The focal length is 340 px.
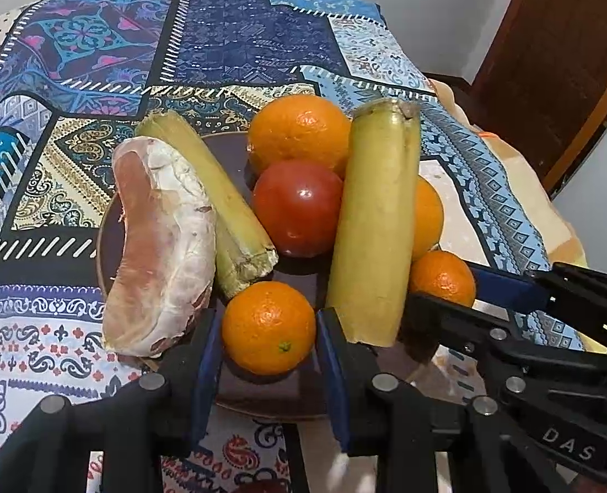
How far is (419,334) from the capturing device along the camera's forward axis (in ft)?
0.526

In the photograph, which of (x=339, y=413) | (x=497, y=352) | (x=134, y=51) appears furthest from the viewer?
(x=134, y=51)

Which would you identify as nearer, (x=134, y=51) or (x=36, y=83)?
(x=36, y=83)

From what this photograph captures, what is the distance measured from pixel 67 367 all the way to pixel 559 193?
57.15 inches

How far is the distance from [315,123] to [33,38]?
31.5 centimetres

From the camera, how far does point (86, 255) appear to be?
0.501 ft

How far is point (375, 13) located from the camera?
43.2cm

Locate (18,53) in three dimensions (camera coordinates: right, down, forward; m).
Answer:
(-0.275, -0.189, 0.201)

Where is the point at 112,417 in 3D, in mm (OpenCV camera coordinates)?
(-41, 39, 59)

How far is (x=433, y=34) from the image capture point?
147.8 cm

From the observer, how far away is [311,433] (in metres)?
0.139

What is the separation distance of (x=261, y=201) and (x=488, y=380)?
122mm

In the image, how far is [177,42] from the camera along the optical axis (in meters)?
0.308

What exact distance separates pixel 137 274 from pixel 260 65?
0.896 ft

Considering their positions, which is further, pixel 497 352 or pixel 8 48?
pixel 8 48

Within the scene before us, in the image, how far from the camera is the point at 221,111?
266 mm

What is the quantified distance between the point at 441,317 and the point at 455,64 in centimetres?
217.8

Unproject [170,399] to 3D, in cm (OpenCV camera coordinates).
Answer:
(-3.1, 3.8, 7.2)

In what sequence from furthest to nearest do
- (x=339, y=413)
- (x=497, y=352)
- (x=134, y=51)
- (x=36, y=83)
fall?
(x=134, y=51), (x=36, y=83), (x=497, y=352), (x=339, y=413)

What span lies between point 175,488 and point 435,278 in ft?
0.485

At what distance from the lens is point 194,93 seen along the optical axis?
0.886 ft

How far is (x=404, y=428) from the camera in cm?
6.5
